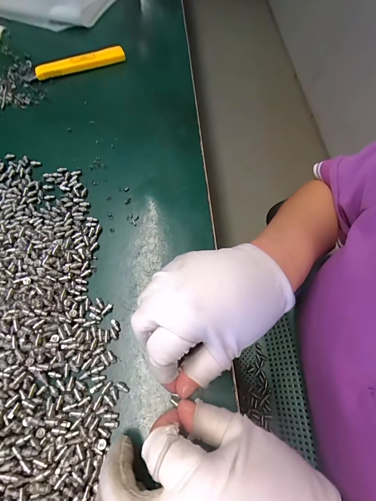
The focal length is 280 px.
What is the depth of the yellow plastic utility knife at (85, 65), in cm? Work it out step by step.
Edges: (35, 74), (124, 52)
Physical size across the view ≈ 12.0 cm
Apparent size = √((124 − 35)² + (74 − 52)²) = 92 px
Distance from the camera = focal length × physical size / apparent size = 280 × 12.0 / 92 = 36.5 cm
